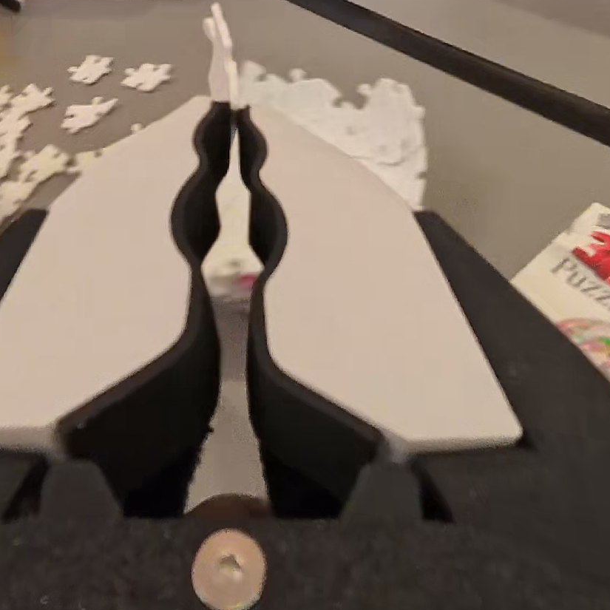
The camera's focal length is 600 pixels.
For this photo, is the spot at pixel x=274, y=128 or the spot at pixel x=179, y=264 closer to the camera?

The spot at pixel x=179, y=264

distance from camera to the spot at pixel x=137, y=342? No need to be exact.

7 centimeters

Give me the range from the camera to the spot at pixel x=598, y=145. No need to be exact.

30 centimeters

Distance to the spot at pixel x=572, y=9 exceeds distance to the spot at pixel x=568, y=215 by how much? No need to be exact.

7 centimeters

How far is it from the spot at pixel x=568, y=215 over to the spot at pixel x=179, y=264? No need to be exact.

25 centimeters

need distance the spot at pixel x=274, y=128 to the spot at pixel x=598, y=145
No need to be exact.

25 centimeters

